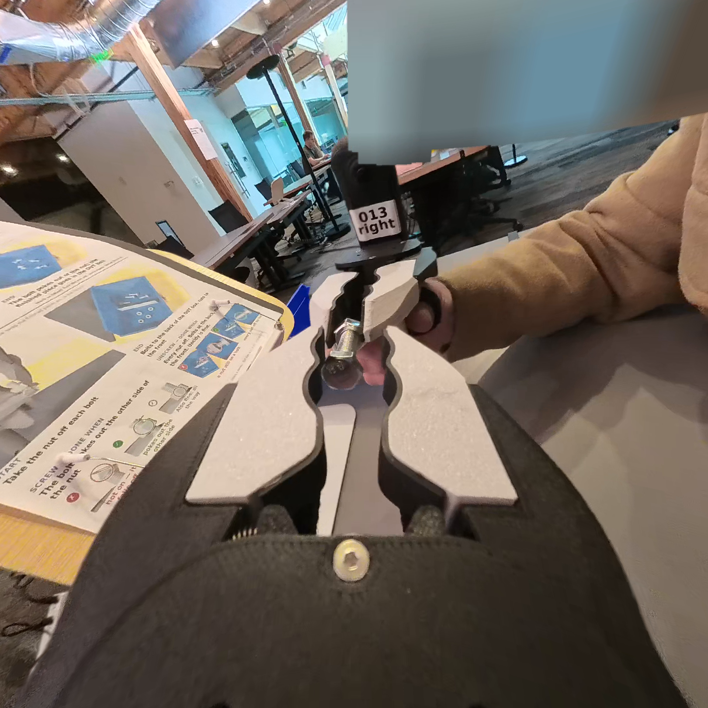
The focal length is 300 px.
Prompt: Which is the more distant of the surface at <637, 212> and the surface at <426, 428>?
A. the surface at <637, 212>
B. the surface at <426, 428>
Response: A

Prompt: Which is the more distant of the surface at <534, 392> and the surface at <512, 208>?
A. the surface at <534, 392>
B. the surface at <512, 208>
Response: B

Prompt: Which is the more distant of the surface at <64, 26> and the surface at <188, 298>?
A. the surface at <64, 26>
B. the surface at <188, 298>
Response: A

Prompt: Determine the distance from the surface at <188, 298> to the surface at <426, 428>.
A. 37.5 cm
B. 17.9 cm
Response: A

Prompt: Determine the distance from the surface at <534, 392> to the surface at <64, 26>.
A. 220.8 cm
B. 492.7 cm
C. 329.8 cm
Response: B

Prompt: How much distance lies between the surface at <637, 212> and the surface at <547, 409>, point to point?
A. 36.6 cm
B. 22.7 cm
Response: B

